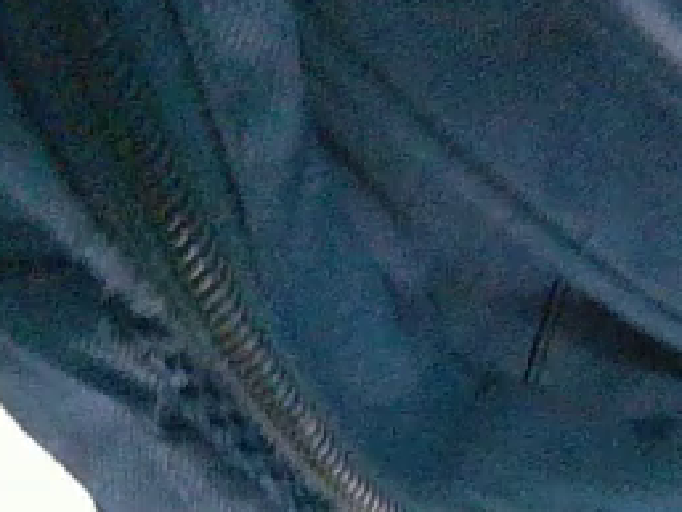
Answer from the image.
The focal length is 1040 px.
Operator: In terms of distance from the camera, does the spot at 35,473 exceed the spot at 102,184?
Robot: Yes.
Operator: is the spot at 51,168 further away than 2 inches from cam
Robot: Yes.
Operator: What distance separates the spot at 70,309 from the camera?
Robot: 4.8 inches.
